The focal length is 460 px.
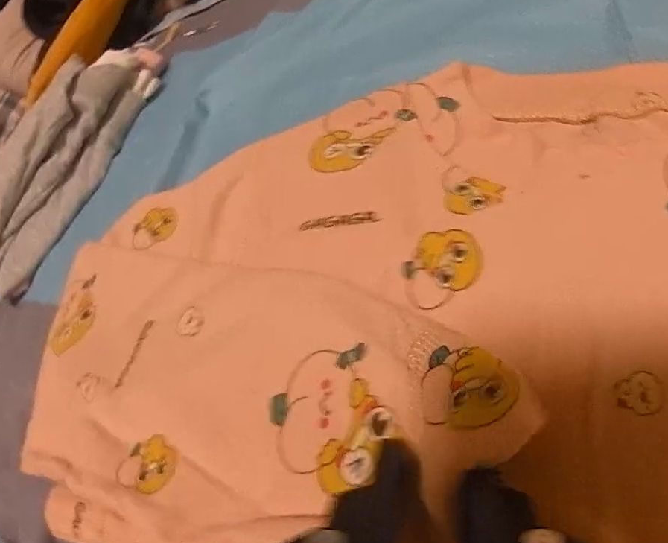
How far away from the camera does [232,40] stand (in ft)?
1.123

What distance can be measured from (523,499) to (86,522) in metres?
0.175

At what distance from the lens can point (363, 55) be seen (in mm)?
230

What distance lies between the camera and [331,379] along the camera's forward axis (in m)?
0.141

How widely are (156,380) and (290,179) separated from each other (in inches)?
4.00

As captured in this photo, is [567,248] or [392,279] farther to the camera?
[392,279]

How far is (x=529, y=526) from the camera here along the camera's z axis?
7.2cm

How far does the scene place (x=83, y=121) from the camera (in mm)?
334

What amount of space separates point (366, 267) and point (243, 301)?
0.052 metres

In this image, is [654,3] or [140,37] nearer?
[654,3]

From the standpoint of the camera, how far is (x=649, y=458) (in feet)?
0.281

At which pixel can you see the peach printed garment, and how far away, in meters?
(618, 288), 0.110 meters

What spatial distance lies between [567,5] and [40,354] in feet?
1.229

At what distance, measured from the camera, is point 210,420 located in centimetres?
15.7

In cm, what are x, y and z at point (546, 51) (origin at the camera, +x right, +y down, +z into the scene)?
(8.9, -10.3, 17.4)

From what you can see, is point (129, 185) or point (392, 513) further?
point (129, 185)

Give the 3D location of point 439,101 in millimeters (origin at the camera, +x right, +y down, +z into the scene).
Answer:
(41, -73, 182)

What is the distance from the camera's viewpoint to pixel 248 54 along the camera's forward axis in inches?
11.27
